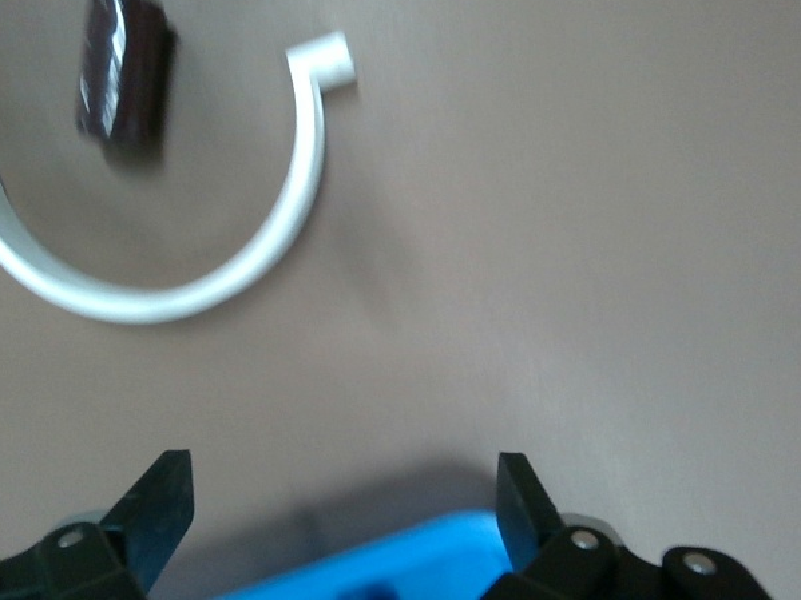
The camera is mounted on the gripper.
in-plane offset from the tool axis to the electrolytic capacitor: Left by 9.4 cm / up by 14.7 cm.
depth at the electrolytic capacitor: 21.1 cm.
